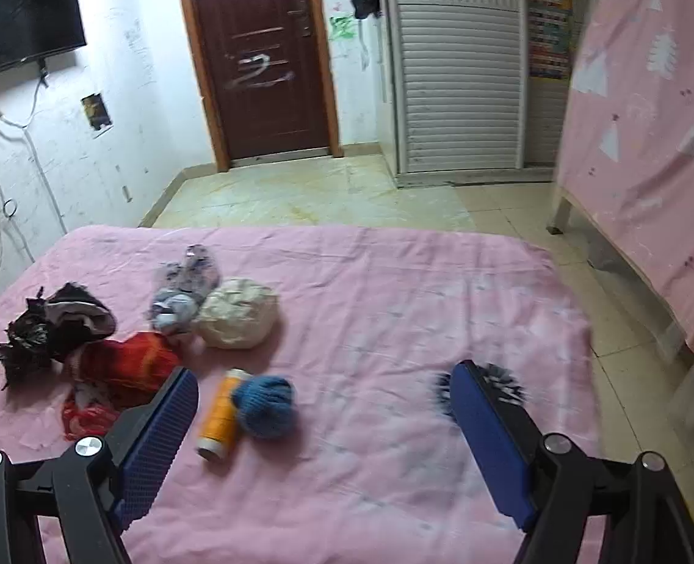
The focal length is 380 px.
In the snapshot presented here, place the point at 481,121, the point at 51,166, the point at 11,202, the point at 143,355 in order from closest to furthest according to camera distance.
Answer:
the point at 143,355 → the point at 11,202 → the point at 51,166 → the point at 481,121

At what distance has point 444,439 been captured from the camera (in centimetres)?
18.2

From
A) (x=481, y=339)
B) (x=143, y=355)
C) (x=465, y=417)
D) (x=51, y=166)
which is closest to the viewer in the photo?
(x=465, y=417)

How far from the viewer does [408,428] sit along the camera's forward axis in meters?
0.190

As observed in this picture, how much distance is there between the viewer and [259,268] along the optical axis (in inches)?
12.19

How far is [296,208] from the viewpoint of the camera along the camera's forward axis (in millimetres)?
1976

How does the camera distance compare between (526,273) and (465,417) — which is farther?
(526,273)

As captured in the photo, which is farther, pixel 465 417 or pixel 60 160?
pixel 60 160

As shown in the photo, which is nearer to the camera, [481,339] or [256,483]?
[256,483]

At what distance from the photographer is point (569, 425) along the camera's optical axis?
0.576ft

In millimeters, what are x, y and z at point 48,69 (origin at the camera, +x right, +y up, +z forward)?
(-1233, 893, 1001)

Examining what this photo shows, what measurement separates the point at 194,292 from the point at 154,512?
6.30 inches

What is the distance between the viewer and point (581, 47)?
108.9 cm

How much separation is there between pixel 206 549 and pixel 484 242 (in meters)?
0.292

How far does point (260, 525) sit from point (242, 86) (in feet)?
8.476

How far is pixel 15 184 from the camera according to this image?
917mm

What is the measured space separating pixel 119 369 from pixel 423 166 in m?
2.025

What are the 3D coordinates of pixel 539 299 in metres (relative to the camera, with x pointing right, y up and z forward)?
(0.143, -0.013, 0.253)

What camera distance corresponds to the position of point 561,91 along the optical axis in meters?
1.732

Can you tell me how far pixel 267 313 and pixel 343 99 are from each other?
7.829 ft

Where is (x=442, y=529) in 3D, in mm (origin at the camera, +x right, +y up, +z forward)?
(46, -112, 140)

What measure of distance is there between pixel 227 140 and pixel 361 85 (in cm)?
100.5

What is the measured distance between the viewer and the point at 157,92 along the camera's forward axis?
2.048 meters
